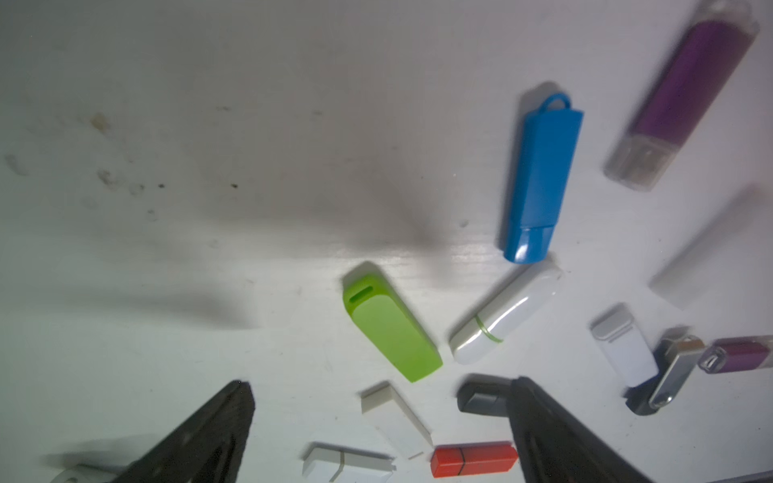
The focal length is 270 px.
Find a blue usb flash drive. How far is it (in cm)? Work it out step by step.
Location: (551, 128)
Edges: (516, 172), (566, 184)
Span in pixels = sqrt((566 - 516)**2 + (184 - 172)**2) = 51 px
Actual span ~ 1.7 cm
Distance from the camera = focal length * actual span / span in pixels = 270 * 1.7 / 51 = 9.0 cm
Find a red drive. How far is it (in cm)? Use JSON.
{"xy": [492, 458], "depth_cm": 17.4}
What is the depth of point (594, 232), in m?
0.111
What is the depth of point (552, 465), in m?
0.078
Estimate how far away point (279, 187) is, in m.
0.087
